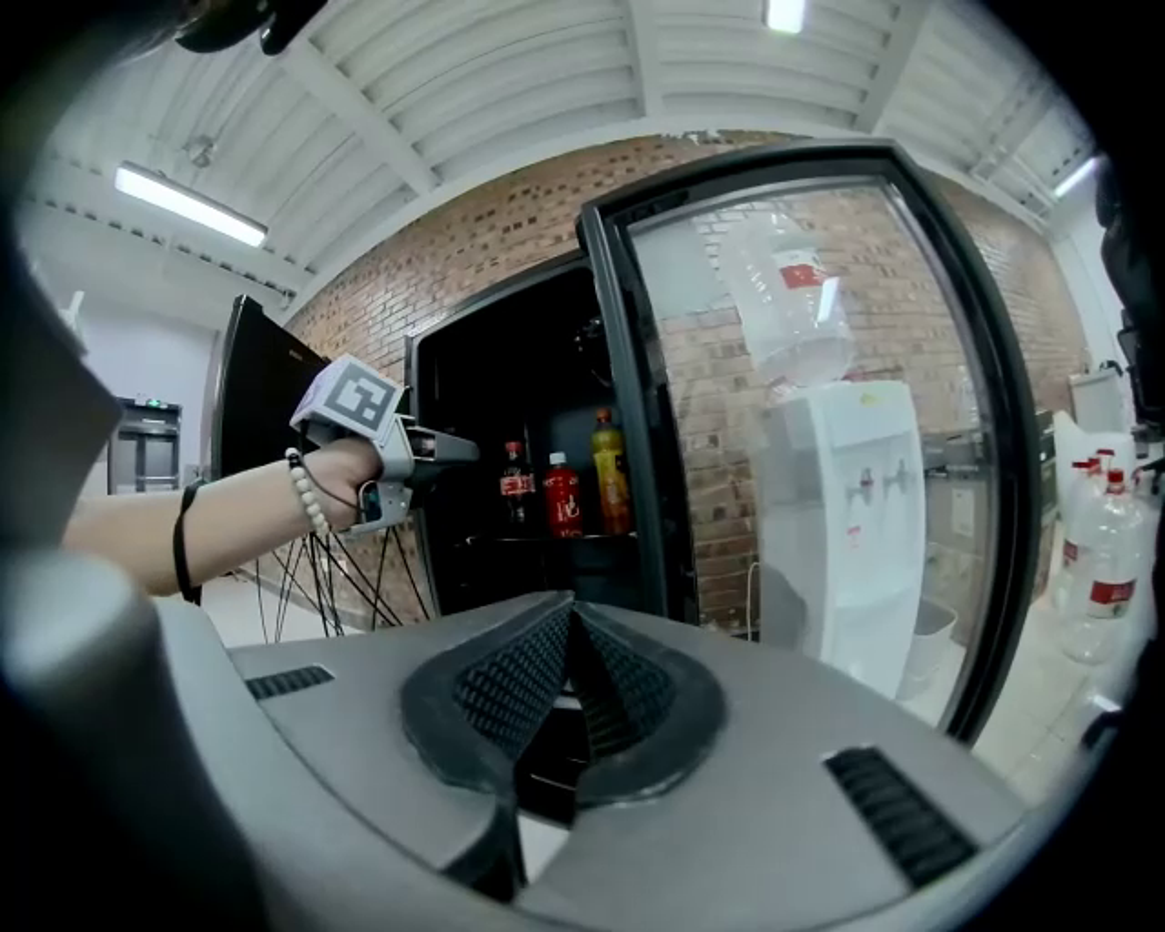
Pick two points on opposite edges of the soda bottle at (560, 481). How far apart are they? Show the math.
True size ≈ 16.0 cm
Edges: (557, 452), (566, 535)
Apparent size = √((566 − 557)² + (535 − 452)²) = 83 px
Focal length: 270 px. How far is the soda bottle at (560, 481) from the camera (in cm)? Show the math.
Distance from the camera = focal length × true size / apparent size = 270 × 16.0 / 83 = 52.0 cm
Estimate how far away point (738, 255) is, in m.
0.21
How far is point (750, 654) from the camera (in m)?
0.06
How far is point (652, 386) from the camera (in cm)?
22.5
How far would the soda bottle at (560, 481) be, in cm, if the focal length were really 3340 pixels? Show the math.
Distance from the camera = focal length × true size / apparent size = 3340 × 16.0 / 83 = 643.9 cm
